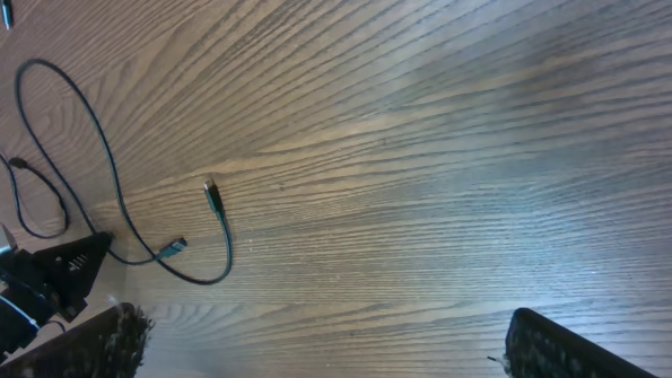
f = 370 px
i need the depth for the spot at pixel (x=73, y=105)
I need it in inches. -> Approximately 16 in.
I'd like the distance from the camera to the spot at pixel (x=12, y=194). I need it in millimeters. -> I'd estimate 567 mm.
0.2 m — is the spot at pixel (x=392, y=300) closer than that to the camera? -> no
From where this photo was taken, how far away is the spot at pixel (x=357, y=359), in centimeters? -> Maybe 37 cm.
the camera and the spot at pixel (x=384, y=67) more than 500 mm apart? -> no
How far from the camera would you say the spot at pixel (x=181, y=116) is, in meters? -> 0.34 m from the camera.
